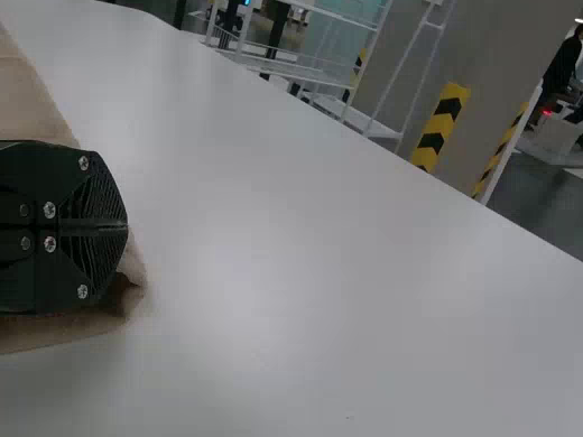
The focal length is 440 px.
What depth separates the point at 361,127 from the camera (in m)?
2.266

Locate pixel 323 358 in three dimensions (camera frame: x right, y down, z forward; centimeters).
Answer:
(1.8, 7.8, 24.4)

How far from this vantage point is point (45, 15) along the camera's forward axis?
75.0 cm

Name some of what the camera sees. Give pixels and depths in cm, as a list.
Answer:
- towel (135, 288): 23.4 cm

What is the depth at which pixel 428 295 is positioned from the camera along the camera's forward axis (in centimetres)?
33.9

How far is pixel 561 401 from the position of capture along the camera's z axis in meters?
0.276

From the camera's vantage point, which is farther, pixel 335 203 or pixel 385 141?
pixel 385 141

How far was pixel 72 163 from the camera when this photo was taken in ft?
0.508

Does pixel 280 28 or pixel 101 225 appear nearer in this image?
pixel 101 225

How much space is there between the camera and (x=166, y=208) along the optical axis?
0.329 meters

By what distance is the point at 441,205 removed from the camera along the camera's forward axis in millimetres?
516

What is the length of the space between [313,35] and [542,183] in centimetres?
332.4

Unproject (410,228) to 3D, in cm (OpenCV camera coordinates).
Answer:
(11.7, 0.9, 43.8)

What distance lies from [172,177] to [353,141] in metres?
0.329

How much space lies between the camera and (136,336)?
21.4cm

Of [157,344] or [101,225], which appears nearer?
[101,225]

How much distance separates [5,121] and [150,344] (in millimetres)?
237

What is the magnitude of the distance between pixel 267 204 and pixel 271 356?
0.178 m
